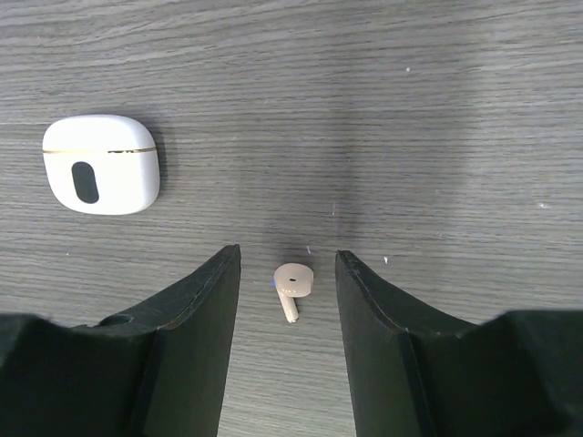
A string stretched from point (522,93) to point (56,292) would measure 25.3 centimetres.
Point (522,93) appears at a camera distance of 12.8 centimetres.
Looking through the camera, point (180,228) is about 17.6 centimetres away.
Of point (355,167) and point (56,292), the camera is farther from point (56,292).
